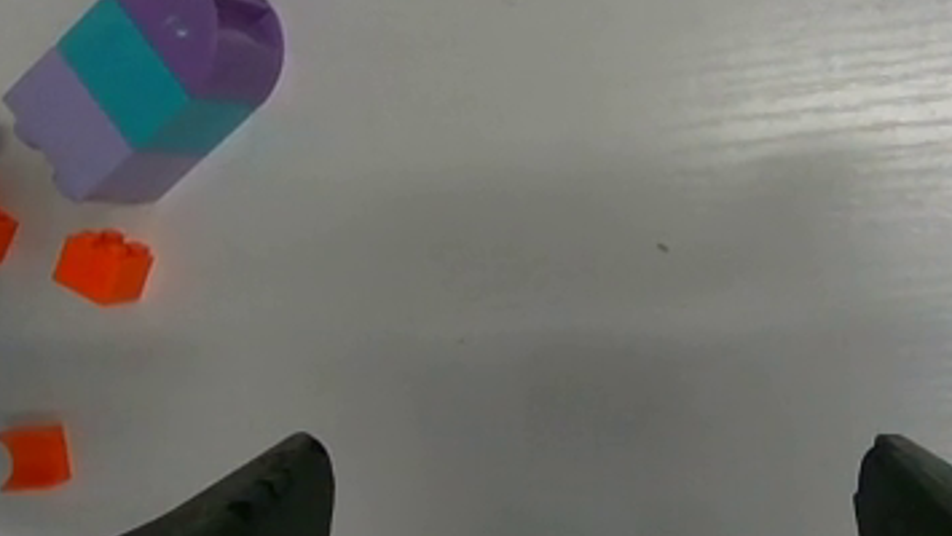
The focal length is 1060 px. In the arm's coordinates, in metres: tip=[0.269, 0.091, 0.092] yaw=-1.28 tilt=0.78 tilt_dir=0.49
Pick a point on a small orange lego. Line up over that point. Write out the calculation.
Small orange lego: pixel (100, 266)
Where the gripper would land: (683, 354)
Offset right in the image: about -0.146 m
Offset up in the image: about 0.022 m
Image right, in the arm's axes = (cos(yaw), sin(yaw)) = (cos(-1.28), sin(-1.28)) = (0.287, -0.958)
Image up, in the arm's axes = (-sin(yaw), cos(yaw)) = (0.958, 0.287)
Move = offset right * image right + offset up * image up = -0.146 * (0.287, -0.958) + 0.022 * (0.958, 0.287) = (-0.021, 0.146) m
Goal = tip + move = (0.269, 0.091) + (-0.021, 0.146) = (0.248, 0.237) m
Length of the move = sqrt((-0.021)^2 + 0.146^2) = 0.148 m
Lined up before the move (within 0.02 m)? 0.148 >= 0.02, so no
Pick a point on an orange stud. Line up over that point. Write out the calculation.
Orange stud: pixel (41, 462)
Where the gripper would land: (683, 354)
Offset right in the image: about -0.175 m
Offset up in the image: about -0.032 m
Image right, in the arm's axes = (cos(yaw), sin(yaw)) = (cos(-1.28), sin(-1.28)) = (0.287, -0.958)
Image up, in the arm's axes = (-sin(yaw), cos(yaw)) = (0.958, 0.287)
Move = offset right * image right + offset up * image up = -0.175 * (0.287, -0.958) + (-0.032) * (0.958, 0.287) = (-0.081, 0.158) m
Goal = tip + move = (0.269, 0.091) + (-0.081, 0.158) = (0.188, 0.249) m
Length of the move = sqrt((-0.081)^2 + 0.158^2) = 0.178 m
Lined up before the move (within 0.02 m)? 0.178 >= 0.02, so no
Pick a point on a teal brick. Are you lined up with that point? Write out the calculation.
Teal brick: pixel (159, 119)
Where the gripper would land: (683, 354)
Offset right in the image: about -0.116 m
Offset up in the image: about 0.057 m
Image right, in the arm's axes = (cos(yaw), sin(yaw)) = (cos(-1.28), sin(-1.28)) = (0.287, -0.958)
Image up, in the arm's axes = (-sin(yaw), cos(yaw)) = (0.958, 0.287)
Move = offset right * image right + offset up * image up = -0.116 * (0.287, -0.958) + 0.057 * (0.958, 0.287) = (0.021, 0.127) m
Goal = tip + move = (0.269, 0.091) + (0.021, 0.127) = (0.290, 0.218) m
Length of the move = sqrt(0.021^2 + 0.127^2) = 0.129 m
Lined up (within 0.02 m)? 0.129 >= 0.02, so no
